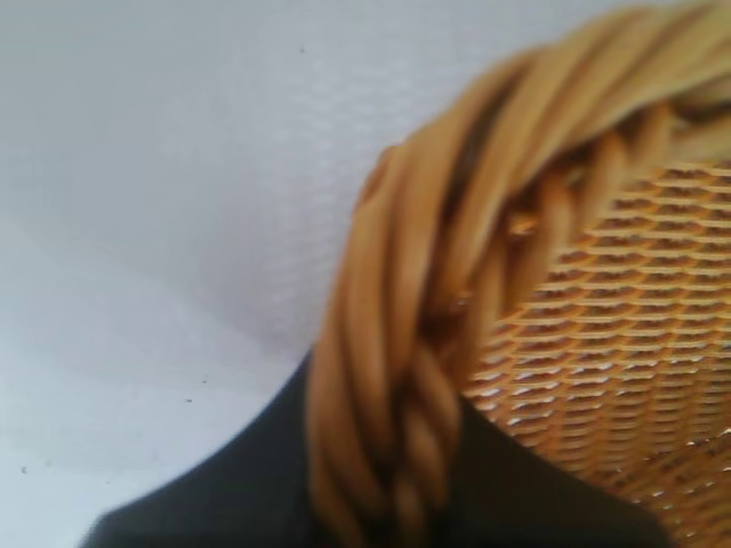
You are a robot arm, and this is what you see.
camera to pixel x=447, y=483 distance pls
(in mm) A rough figure will do.
about 69 mm

camera to pixel x=71, y=490 distance pls
(in mm) A rough figure will do.
about 222 mm

camera to pixel x=183, y=252 distance pls
(in mm) A rough figure will do.
about 207 mm

camera to pixel x=161, y=99 distance pls
(in mm) A rough figure will do.
about 190 mm

